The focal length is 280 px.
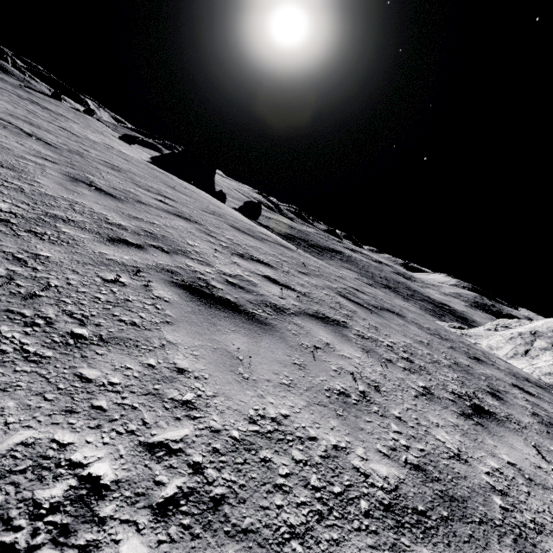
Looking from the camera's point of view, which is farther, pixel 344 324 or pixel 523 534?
pixel 344 324

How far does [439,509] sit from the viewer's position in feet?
5.26

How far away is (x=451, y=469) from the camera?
2.00m

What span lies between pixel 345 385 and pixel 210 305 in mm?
1468

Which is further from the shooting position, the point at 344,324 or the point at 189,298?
the point at 344,324

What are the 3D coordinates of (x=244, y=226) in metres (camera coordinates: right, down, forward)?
(-1.13, -1.73, 9.64)

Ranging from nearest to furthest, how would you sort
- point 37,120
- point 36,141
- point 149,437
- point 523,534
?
1. point 149,437
2. point 523,534
3. point 36,141
4. point 37,120

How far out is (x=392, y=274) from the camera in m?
76.9

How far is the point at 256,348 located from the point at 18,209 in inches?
113

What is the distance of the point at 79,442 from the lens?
1.11 m

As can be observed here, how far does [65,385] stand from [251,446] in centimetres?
95

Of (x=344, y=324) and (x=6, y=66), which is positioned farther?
(x=6, y=66)

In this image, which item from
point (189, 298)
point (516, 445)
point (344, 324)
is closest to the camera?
point (189, 298)

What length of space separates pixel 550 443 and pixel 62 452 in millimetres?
5130

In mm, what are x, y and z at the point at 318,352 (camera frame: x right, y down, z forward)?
(429, 782, 2828)

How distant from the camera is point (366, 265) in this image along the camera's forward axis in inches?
2800

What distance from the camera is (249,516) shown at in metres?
1.13

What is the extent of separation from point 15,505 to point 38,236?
240 cm

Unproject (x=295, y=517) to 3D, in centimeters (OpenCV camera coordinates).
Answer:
(8, 105, 121)

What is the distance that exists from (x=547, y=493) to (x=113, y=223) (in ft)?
17.5

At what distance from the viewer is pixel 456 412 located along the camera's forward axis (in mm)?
3031

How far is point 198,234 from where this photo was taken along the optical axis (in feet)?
17.7

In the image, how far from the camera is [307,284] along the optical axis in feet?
18.6
